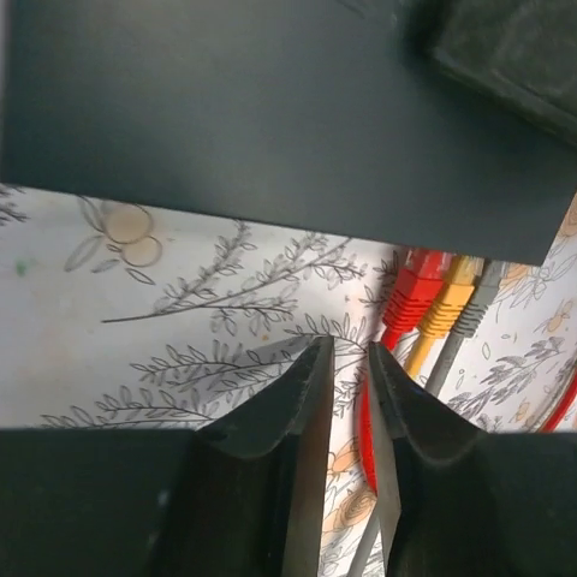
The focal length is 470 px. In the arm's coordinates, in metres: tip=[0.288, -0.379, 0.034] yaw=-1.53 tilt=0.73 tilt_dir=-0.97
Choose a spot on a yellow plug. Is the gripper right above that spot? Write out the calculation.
Yellow plug: pixel (457, 289)
Going straight down, the gripper lands at: (327, 332)
Error right in the image ≈ 0.039 m
Error up in the image ≈ 0.011 m
Image right, in the arm's axes = (cos(yaw), sin(yaw)) = (cos(-1.53), sin(-1.53)) = (0.041, -0.999)
Image up, in the arm's axes = (-sin(yaw), cos(yaw)) = (0.999, 0.041)
Move = error right · image right + error up · image up = 0.039 · (0.041, -0.999) + 0.011 · (0.999, 0.041) = (0.013, -0.039) m
Goal = tip + move = (0.288, -0.379) + (0.013, -0.039) = (0.301, -0.418) m
Length of the move = √(0.013² + (-0.039)²) = 0.041 m
Lined up (within 0.02 m)? 0.041 ≥ 0.02, so no
